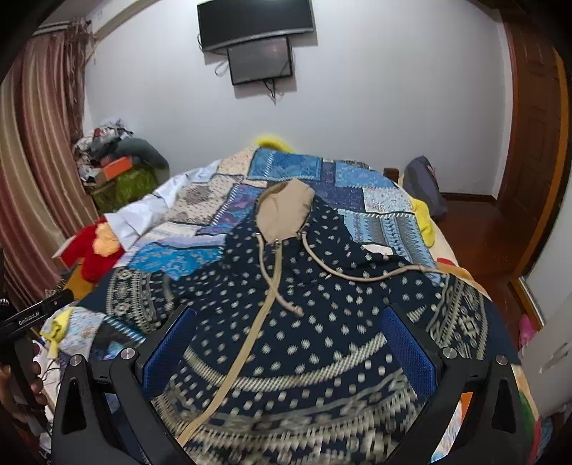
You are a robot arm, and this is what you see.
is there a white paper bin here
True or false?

False.

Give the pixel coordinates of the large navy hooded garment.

(322,304)

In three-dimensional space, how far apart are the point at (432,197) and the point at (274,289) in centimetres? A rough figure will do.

It's about 140 cm.

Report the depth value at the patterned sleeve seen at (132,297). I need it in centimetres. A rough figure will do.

About 37 cm from the camera.

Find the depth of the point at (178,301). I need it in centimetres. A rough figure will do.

Approximately 37 cm.

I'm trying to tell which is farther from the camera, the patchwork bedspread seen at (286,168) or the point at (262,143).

The point at (262,143), I'd say.

